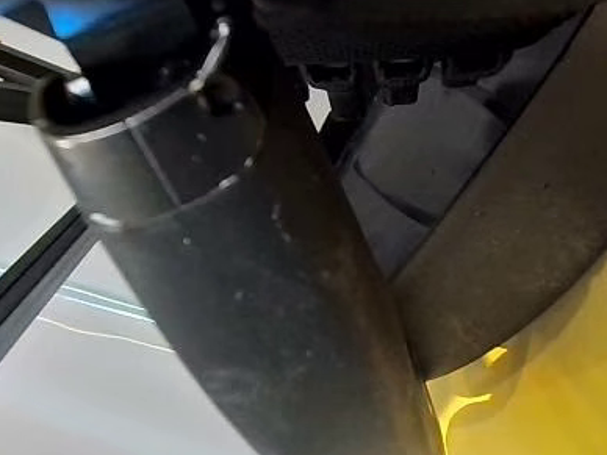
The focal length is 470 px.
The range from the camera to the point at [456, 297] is 0.099 meters.
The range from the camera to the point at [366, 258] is 0.074 meters.
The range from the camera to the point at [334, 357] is 0.072 meters.
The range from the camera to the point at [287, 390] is 0.074 meters.
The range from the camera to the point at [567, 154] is 0.096 meters.
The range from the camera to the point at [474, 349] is 0.100 meters.
